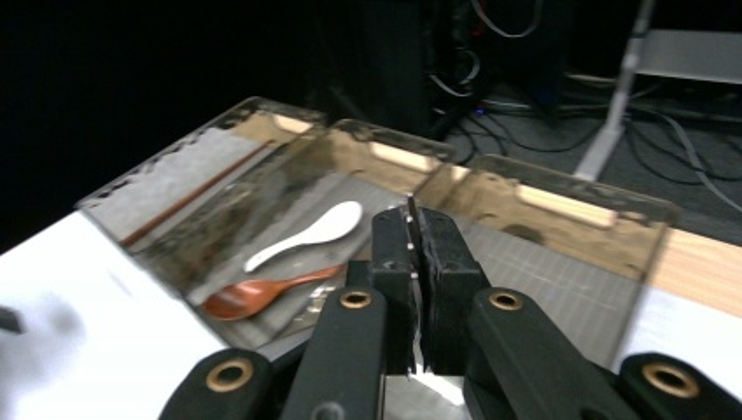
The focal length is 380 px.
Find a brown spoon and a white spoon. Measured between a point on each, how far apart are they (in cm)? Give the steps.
Brown spoon: pixel (244, 298), depth ≈ 35.5 cm
White spoon: pixel (338, 221), depth ≈ 40.8 cm
Difference across the image ≈ 11.0 cm
Depth difference = 40.8 - 35.5 = 5.3 cm
Distance = √(difference across the image² + depth difference²) = √(11.0² + 5.3²) = 12.2 cm
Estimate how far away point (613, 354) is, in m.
0.275
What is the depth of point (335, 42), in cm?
149.4
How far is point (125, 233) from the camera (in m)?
0.472
